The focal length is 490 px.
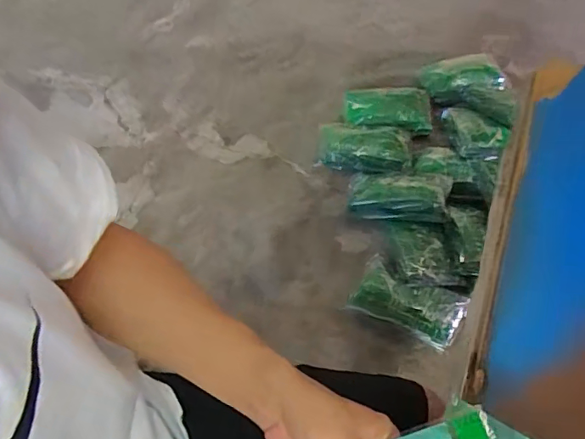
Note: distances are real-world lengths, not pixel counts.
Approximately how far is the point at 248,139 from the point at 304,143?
0.609 feet

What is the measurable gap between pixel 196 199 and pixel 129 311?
105.4cm

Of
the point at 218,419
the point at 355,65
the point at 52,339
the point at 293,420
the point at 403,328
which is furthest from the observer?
the point at 355,65

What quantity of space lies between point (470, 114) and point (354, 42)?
50.4 cm

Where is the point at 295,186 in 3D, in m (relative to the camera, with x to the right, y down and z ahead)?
(0.015, -0.093, 1.440)

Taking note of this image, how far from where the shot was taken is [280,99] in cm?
161.8

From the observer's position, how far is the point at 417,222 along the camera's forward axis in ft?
4.042

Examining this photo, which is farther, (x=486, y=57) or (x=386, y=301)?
(x=486, y=57)

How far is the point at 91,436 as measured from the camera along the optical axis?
36.2cm

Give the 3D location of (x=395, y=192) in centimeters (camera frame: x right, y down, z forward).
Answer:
(26.9, -7.1, 127.2)

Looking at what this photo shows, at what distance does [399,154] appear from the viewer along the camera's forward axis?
135.4 centimetres

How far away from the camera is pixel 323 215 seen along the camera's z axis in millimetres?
1367

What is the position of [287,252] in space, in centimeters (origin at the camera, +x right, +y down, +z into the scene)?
(-1.0, 8.8, 131.1)

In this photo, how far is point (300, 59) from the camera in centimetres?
170.2

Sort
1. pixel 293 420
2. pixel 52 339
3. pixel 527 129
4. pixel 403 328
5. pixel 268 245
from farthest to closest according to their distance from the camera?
1. pixel 268 245
2. pixel 403 328
3. pixel 527 129
4. pixel 293 420
5. pixel 52 339

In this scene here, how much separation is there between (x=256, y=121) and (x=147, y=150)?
0.333m

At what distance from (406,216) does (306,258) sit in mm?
282

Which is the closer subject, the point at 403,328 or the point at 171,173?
the point at 403,328

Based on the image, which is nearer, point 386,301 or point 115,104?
point 386,301

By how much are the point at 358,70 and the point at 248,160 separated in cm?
48.1

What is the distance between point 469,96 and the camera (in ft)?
4.677

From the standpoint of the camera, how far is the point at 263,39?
1.748m

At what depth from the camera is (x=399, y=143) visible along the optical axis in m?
1.403
